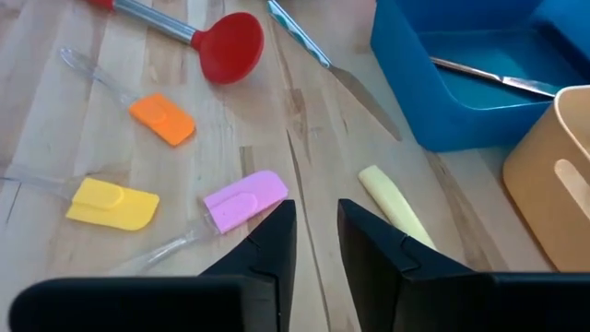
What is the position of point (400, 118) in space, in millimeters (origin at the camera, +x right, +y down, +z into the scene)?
(104, -44, 292)

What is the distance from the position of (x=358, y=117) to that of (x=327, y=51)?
0.10m

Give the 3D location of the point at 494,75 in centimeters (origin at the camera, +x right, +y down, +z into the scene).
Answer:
(22.1, -9.8, 32.8)

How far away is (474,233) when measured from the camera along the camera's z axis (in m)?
0.23

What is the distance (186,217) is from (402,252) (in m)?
0.19

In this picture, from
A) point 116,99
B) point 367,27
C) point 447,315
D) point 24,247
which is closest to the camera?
point 447,315

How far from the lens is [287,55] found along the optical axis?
327mm

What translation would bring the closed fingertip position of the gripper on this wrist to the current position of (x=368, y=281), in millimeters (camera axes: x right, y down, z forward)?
(9, 12, -31)

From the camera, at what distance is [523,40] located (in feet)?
1.24

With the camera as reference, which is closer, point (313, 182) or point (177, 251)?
point (177, 251)

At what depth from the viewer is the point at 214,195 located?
22.8cm

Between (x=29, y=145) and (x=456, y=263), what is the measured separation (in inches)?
12.22

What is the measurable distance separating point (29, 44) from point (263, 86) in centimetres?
24.2

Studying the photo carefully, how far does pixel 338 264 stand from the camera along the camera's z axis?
0.699ft

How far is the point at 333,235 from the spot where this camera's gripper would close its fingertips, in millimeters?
121

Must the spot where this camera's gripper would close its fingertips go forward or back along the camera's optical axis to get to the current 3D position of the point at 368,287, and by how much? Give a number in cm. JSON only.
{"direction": "back", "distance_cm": 3.1}

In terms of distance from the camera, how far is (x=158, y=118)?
10.24 inches

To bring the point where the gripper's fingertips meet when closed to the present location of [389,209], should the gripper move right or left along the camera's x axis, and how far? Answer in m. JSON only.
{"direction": "right", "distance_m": 0.062}

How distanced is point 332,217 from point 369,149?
7.5 cm

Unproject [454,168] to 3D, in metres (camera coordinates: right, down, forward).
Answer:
(0.143, 0.004, 0.265)

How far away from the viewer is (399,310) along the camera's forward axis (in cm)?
6.2

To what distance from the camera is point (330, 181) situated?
248 millimetres

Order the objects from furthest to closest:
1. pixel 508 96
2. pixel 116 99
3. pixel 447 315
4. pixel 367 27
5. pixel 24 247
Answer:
pixel 367 27 > pixel 508 96 > pixel 116 99 > pixel 24 247 > pixel 447 315

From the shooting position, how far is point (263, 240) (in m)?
0.07

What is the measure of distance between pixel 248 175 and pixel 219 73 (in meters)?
0.10

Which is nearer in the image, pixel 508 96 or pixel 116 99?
pixel 116 99

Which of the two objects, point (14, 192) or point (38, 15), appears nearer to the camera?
point (14, 192)
